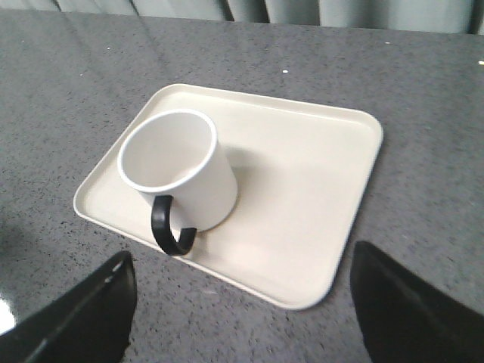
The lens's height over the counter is 30.3 centimetres.
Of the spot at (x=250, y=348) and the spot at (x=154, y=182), the spot at (x=250, y=348) is lower.
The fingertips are 19.5 centimetres off the counter.
